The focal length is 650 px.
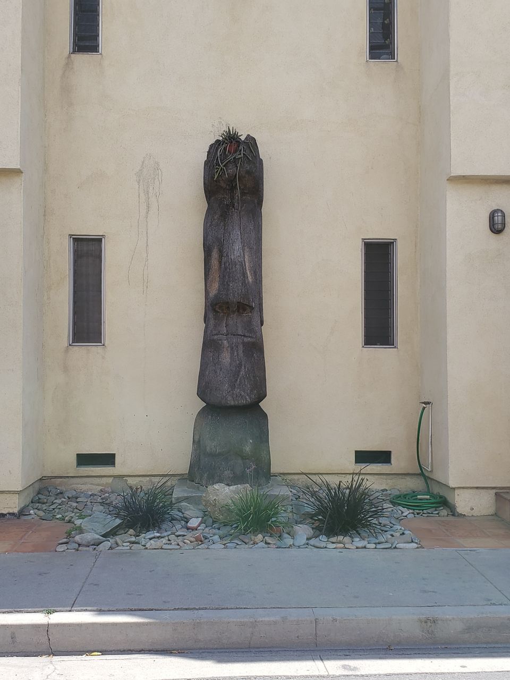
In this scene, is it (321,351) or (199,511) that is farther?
(321,351)

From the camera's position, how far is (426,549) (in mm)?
5500

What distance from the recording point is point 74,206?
23.9 ft

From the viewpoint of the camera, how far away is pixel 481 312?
6656 mm

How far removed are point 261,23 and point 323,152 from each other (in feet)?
5.28

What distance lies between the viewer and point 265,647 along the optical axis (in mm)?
3955

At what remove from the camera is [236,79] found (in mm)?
7363

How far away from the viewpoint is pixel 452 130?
21.5 ft

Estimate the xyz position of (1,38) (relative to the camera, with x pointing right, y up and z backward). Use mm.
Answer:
(-2487, 2962, -6418)

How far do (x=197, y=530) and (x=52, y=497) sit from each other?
193 centimetres

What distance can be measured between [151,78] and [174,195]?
1.35 meters

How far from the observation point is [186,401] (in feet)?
23.9

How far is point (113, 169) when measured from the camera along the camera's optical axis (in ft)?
24.0

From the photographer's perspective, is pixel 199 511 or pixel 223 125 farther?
pixel 223 125

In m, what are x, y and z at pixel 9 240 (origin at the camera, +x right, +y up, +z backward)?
(-2.43, 0.98, -6.46)

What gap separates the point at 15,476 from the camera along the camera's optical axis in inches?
252

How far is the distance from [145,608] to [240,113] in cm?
537

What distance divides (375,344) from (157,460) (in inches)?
110

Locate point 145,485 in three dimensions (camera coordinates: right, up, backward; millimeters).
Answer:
(-1212, -1620, -7254)

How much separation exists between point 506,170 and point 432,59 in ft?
5.06
